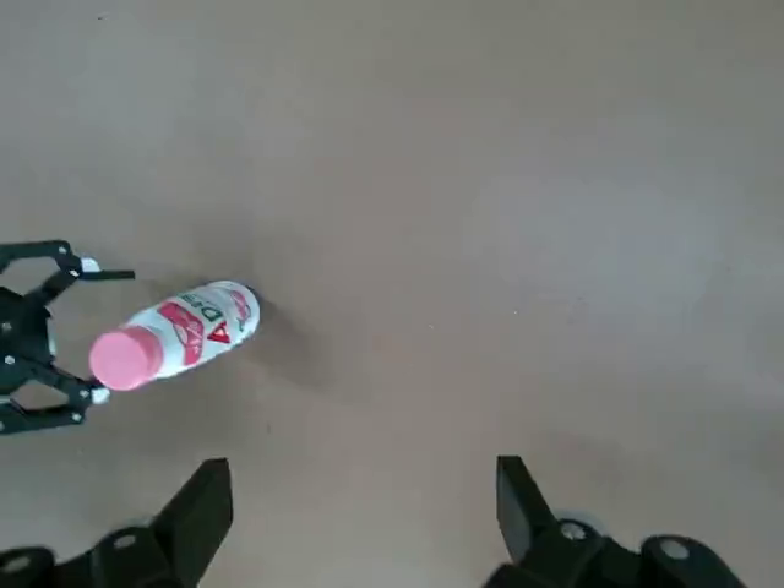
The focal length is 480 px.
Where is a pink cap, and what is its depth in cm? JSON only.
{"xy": [126, 355], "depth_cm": 30.0}
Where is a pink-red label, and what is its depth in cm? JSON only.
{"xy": [189, 330], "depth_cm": 34.3}
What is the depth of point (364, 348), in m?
0.502
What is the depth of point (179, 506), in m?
0.112
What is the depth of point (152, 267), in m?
0.498
